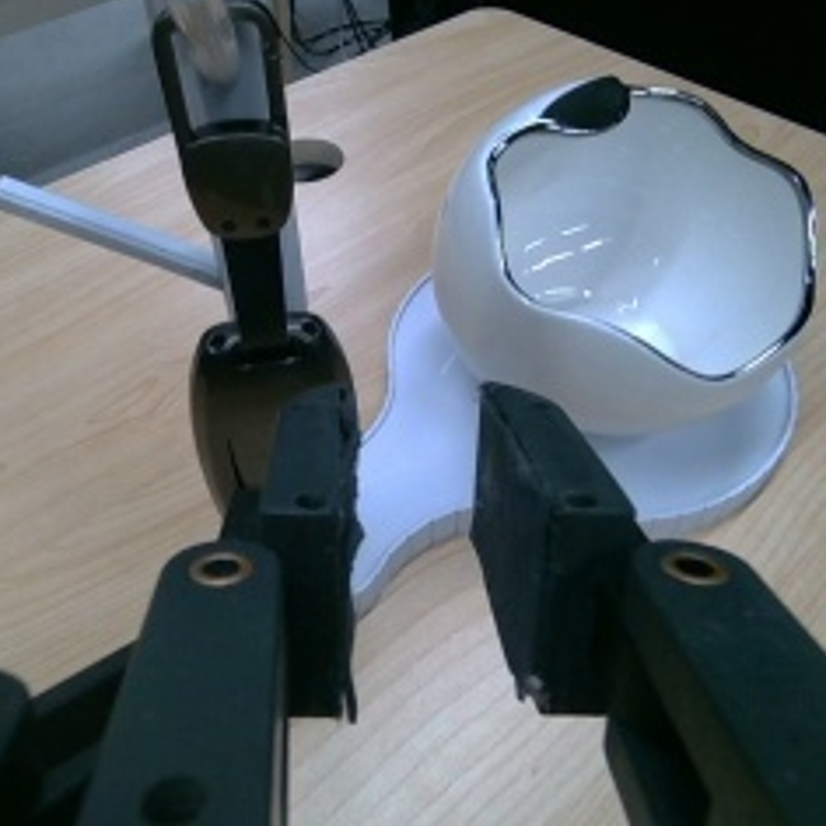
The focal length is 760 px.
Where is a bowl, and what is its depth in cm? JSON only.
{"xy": [628, 229], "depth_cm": 31.8}
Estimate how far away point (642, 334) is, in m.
0.324
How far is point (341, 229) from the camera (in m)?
0.412
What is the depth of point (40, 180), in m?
1.547
